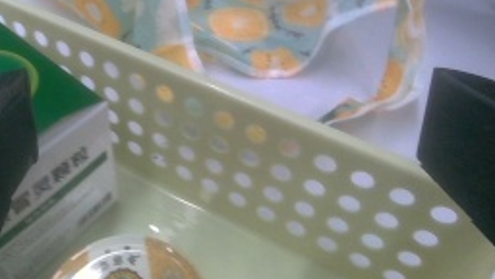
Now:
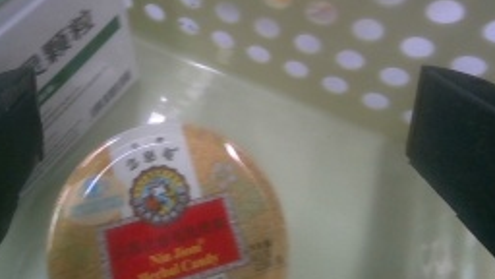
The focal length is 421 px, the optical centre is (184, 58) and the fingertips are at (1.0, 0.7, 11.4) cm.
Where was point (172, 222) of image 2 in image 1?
out of view
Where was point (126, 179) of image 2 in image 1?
[98, 277]
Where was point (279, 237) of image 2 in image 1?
out of view
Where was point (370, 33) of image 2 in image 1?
[282, 175]
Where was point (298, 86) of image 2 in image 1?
[240, 212]
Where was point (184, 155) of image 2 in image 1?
[144, 262]
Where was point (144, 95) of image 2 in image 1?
[120, 213]
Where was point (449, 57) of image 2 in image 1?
[336, 195]
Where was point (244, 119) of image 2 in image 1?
[196, 236]
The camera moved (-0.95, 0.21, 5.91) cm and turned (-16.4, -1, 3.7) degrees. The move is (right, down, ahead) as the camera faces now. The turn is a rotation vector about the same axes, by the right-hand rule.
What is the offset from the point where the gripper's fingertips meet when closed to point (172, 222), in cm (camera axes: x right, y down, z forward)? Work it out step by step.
Match in image 1: out of view, so can't triangulate
Estimated depth ≈ 12.2 cm
Right of the camera = (x - centre x) × depth / focal length = (172 - 184) × 12.2 / 421 = -0.3 cm
Down from the camera = (y - centre y) × depth / focal length = (222 - 58) × 12.2 / 421 = 4.8 cm
Offset = (right, down, depth) - fingertips = (-0.3, 4.8, 12.2) - (1.0, 0.7, 11.4) = (-1.3, 4.1, 0.8) cm
Between the fingers? no
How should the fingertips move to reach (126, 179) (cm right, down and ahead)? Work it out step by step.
Match in image 1: (98, 277)
Lens distortion: small
With the camera's turn undone = (98, 277) rotated by (16.4, 1, -3.7) degrees = (123, 144)
Parallax in y = 144 - 179 = -35 px
Pixels from centre = 144 - 58 = 86 px
Depth = (focal length × move down - pixels from centre × move ahead) / parallax = (421 × 0.21 - 86 × 5.91) / (-35) = (88.41 - 508.26) / (-35) = -419.85 / (-35) = 12.0 cm
Right of the camera = (x - centre x) × depth / focal length = (126 - 184) × 12.0 / 421 = -1.7 cm
Down from the camera = (y - centre y) × depth / focal length = (179 - 58) × 12.0 / 421 = 3.4 cm
Offset = (right, down, depth) - fingertips = (-1.7, 3.4, 12.0) - (1.0, 0.7, 11.4) = (-2.7, 2.7, 0.6) cm
Between the fingers? no
